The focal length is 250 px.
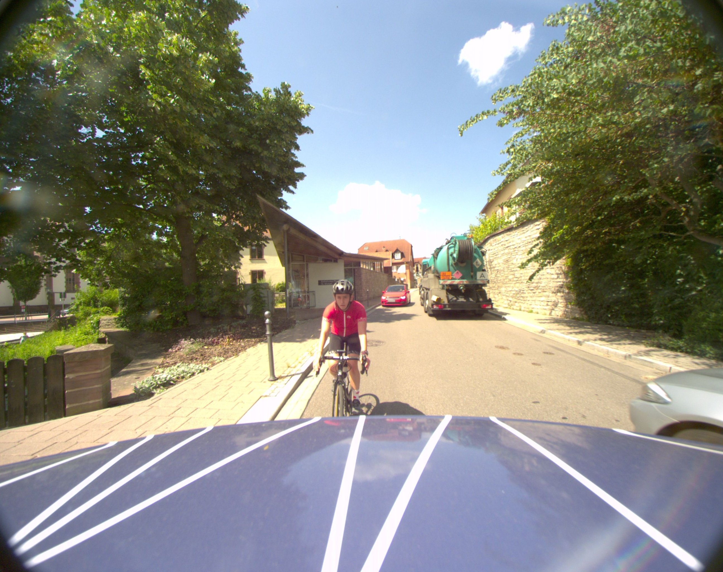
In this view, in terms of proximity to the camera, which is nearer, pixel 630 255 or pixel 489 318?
pixel 630 255

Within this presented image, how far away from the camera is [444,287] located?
29.8 ft

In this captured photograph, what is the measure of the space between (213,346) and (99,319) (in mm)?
11583

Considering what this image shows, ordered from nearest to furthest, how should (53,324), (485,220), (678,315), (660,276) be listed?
(678,315) → (660,276) → (485,220) → (53,324)

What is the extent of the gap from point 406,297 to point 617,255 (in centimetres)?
1068

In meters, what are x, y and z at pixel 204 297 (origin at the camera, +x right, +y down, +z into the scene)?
(-6.24, 0.34, 9.98)

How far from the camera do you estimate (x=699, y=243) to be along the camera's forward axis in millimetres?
4704

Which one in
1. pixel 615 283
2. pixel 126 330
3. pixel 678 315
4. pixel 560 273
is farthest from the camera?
pixel 126 330

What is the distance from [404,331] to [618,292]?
602 centimetres

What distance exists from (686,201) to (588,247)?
2.58 meters

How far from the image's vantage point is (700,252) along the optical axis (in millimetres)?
5042

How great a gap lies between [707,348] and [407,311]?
411 inches

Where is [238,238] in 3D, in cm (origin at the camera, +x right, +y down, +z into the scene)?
(-641, -259, 1312)

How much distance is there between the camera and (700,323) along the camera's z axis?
15.3ft

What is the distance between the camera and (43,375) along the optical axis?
280 centimetres

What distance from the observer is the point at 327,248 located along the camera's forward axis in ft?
46.1

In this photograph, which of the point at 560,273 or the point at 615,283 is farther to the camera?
the point at 560,273

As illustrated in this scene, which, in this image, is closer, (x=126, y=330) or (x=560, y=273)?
(x=560, y=273)

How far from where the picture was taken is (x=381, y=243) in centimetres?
6072

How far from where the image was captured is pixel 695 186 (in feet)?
16.5

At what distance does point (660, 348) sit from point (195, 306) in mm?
13401

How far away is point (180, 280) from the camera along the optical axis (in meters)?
10.1

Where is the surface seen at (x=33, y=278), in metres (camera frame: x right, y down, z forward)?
(-12.44, -0.38, 9.58)
